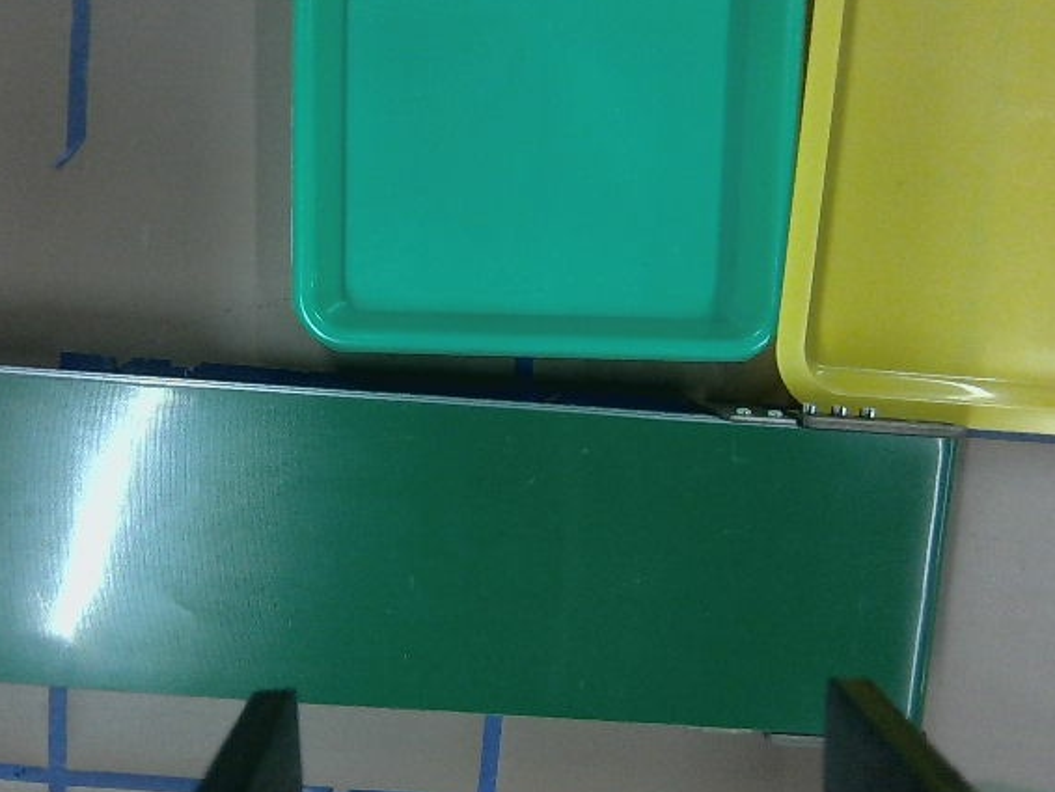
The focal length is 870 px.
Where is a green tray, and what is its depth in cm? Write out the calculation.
Position in the image: (545, 131)
Endpoints: (295, 148), (793, 153)
Apparent size = sqrt((793 - 295)^2 + (153 - 148)^2) = 498 px
Actual size: about 24.9 cm
Distance = focal length * actual size / apparent size = 870 * 24.9 / 498 = 43.5 cm
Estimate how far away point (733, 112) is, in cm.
45.4
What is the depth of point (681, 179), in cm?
45.8
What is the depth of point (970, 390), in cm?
46.4
